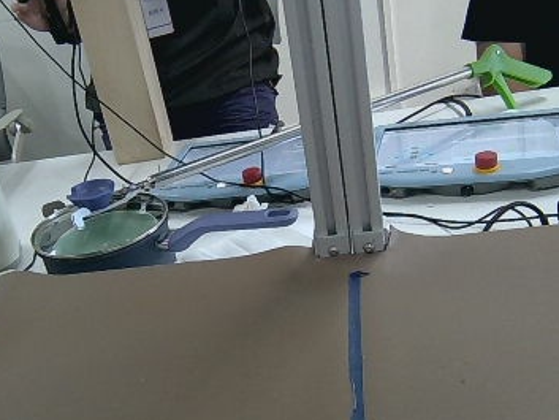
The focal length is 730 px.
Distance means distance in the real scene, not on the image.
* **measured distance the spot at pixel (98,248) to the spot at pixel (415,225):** 15.7 inches
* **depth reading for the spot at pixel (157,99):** 52.0 inches
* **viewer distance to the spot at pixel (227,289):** 26.8 inches
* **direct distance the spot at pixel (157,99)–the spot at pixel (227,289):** 28.2 inches
